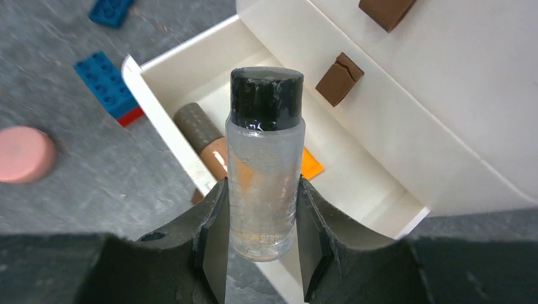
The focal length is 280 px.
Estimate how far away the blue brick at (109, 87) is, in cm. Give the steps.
Physical size ≈ 6.6 cm
Edges: (87, 58), (128, 111)
Apparent size = √((128 − 87)² + (111 − 58)²) = 67 px
Depth = focal length × physical size / apparent size = 280 × 6.6 / 67 = 27.6 cm
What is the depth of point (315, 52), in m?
0.194
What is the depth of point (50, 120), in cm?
28.4
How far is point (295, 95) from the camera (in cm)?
10.7
